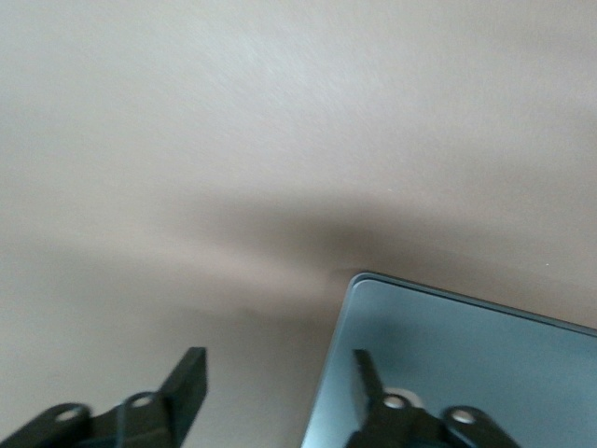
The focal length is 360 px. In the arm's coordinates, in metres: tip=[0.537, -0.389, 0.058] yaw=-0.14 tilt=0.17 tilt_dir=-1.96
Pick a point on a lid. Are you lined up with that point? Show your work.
Lid: at (466, 364)
Where the gripper would land: (289, 302)
Offset right in the picture ≈ 0.111 m
Offset up in the picture ≈ -0.039 m
Picture right, in the arm's axes = (cos(yaw), sin(yaw)) = (cos(-0.14), sin(-0.14)) = (0.990, -0.140)
Picture up, in the arm's axes = (-sin(yaw), cos(yaw)) = (0.140, 0.990)
Move = offset right × picture right + offset up × picture up = 0.111 × (0.990, -0.140) + (-0.039) × (0.140, 0.990) = (0.104, -0.054) m
Goal = tip + move = (0.537, -0.389) + (0.104, -0.054) = (0.641, -0.443) m
Distance to move = √(0.104² + (-0.054)²) = 0.117 m
Lined up (within 0.02 m)? 0.117 ≥ 0.02, so no
